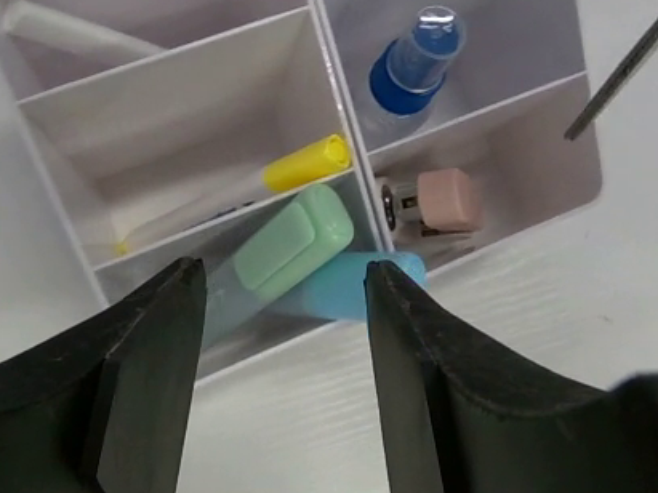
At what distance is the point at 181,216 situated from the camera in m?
0.257

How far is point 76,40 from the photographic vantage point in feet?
0.691

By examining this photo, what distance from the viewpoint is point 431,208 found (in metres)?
0.241

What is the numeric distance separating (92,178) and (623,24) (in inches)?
11.48

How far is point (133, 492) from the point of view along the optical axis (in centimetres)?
9.5

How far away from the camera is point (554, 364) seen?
313 mm

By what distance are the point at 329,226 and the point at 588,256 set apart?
181 mm

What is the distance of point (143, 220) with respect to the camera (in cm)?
28.2

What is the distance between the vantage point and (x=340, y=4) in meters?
0.203

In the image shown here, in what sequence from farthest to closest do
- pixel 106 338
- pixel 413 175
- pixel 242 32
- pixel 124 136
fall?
pixel 413 175 → pixel 124 136 → pixel 242 32 → pixel 106 338

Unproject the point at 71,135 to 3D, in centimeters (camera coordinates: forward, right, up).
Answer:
(21.0, -8.9, 3.8)

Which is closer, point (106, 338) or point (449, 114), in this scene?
point (106, 338)

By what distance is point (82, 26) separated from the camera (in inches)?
8.30

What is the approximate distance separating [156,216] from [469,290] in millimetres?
154

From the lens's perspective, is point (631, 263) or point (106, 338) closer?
point (106, 338)

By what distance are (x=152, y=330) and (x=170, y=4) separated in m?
0.180

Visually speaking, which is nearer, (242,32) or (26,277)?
(242,32)

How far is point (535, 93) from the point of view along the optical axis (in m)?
0.226

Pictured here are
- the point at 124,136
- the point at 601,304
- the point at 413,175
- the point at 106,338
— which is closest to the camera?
the point at 106,338

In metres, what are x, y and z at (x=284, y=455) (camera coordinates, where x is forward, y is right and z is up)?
(0.286, -0.020, -0.093)

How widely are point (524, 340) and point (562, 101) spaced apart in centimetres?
12.2

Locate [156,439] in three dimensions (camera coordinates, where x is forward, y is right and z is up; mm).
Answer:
(107, -29, -32)

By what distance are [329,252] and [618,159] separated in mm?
206
